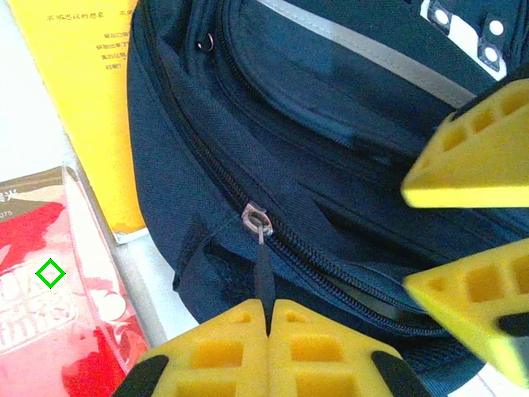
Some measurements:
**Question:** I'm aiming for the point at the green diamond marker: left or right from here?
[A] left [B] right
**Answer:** A

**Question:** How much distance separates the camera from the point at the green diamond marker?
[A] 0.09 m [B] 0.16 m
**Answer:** B

